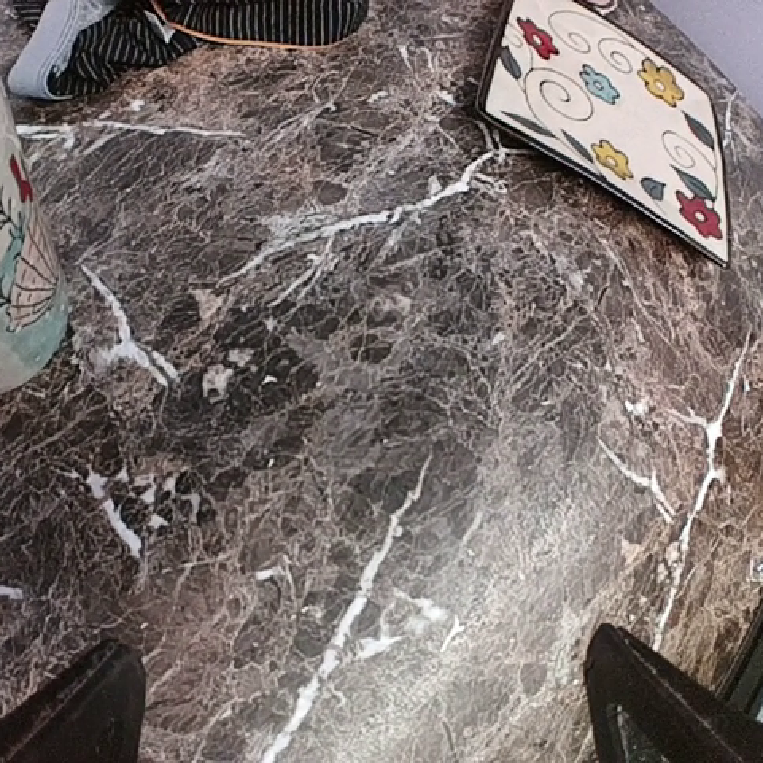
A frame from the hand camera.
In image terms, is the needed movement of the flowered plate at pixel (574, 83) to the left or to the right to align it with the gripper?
Left

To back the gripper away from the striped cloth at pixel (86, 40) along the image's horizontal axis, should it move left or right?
Right

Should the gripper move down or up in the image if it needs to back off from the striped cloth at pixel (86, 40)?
Down

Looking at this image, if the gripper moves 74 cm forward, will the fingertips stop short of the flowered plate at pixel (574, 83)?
Nope

